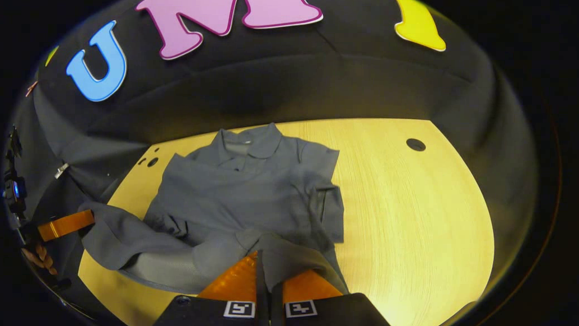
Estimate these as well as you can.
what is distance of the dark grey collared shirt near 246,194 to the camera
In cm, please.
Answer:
34.0 cm
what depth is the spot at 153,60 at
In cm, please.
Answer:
29.2 cm
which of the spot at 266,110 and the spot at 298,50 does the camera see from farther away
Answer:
The spot at 266,110
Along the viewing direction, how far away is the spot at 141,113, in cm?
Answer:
45.8 cm
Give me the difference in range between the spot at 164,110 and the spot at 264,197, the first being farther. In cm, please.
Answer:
13.5 cm
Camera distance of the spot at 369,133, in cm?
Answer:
45.9 cm
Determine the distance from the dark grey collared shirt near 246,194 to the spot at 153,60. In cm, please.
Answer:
46.7 cm
